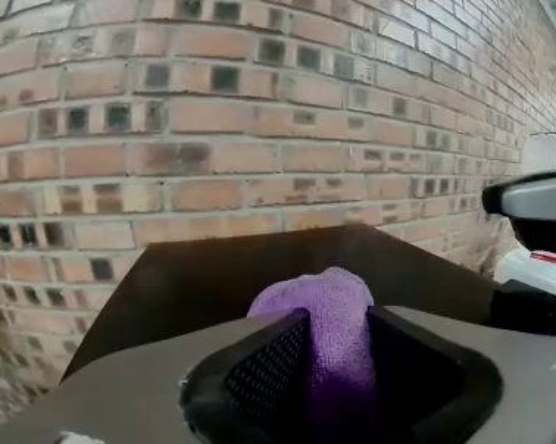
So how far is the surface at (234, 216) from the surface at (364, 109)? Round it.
32 cm

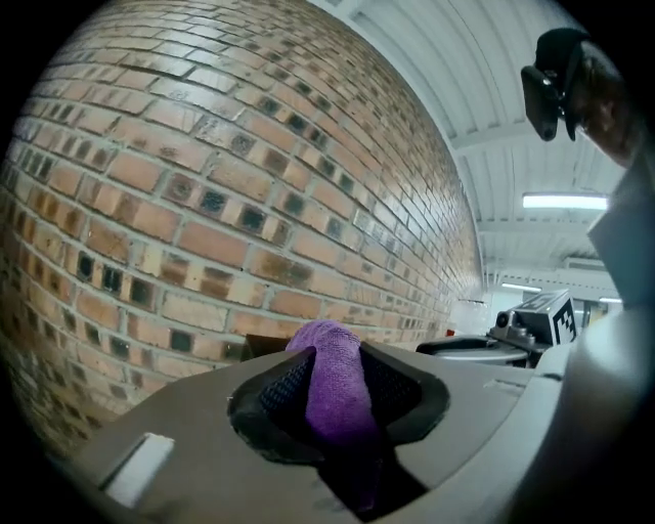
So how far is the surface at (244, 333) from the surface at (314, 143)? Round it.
43 cm

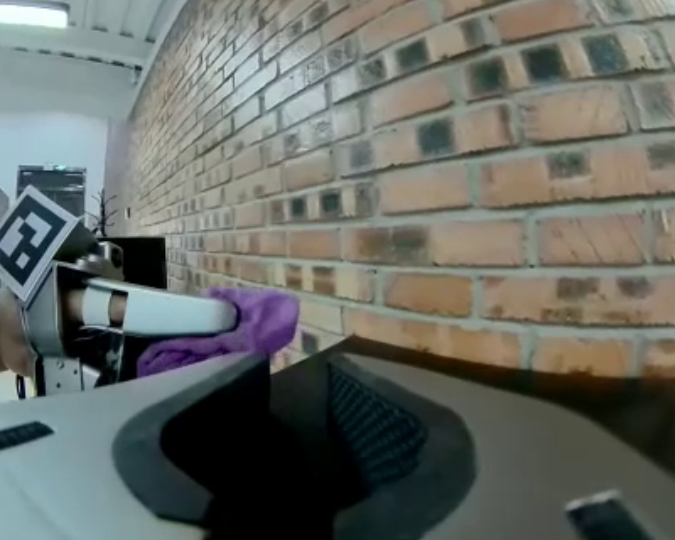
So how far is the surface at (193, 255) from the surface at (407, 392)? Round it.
85 cm

